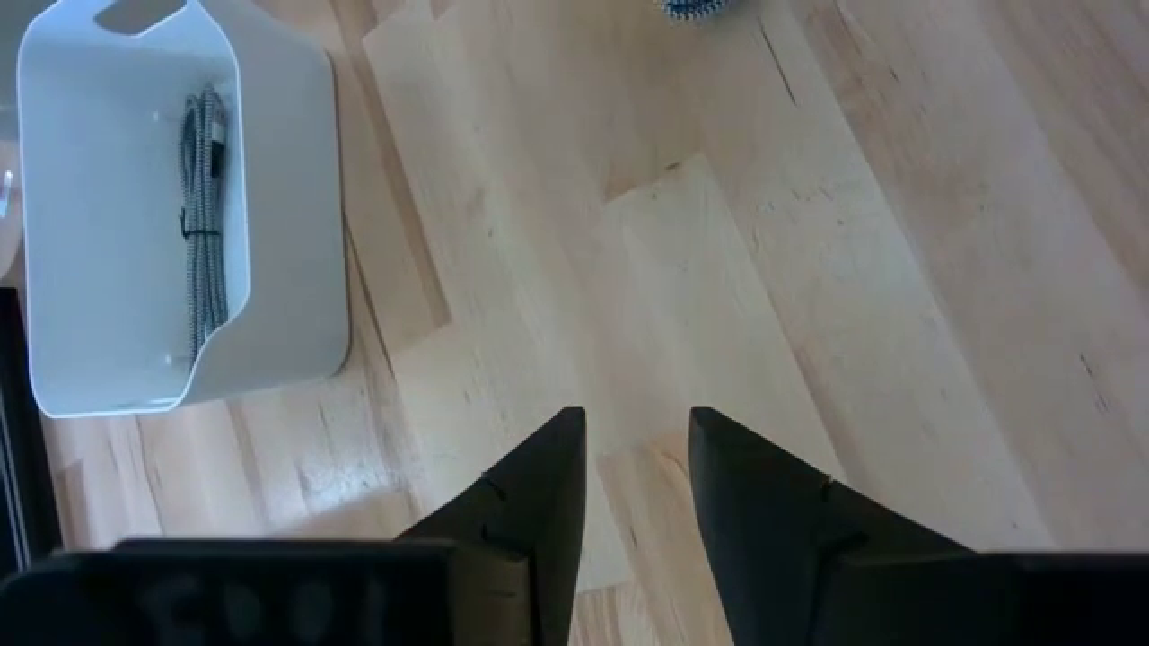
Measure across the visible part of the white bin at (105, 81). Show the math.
Physical size: about 15.2 cm
Edge pixels: (26, 210), (338, 195)
Size in pixels = sqrt((338 - 26)^2 + (210 - 195)^2) = 312 px
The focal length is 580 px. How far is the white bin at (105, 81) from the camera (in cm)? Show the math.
Distance from the camera = focal length * physical size / size in pixels = 580 * 15.2 / 312 = 28.3 cm
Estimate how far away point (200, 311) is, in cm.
32.7
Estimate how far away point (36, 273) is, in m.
0.283
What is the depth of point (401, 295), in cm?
27.9
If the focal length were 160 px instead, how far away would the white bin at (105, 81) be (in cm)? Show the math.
Distance from the camera = focal length * physical size / size in pixels = 160 * 15.2 / 312 = 7.8 cm
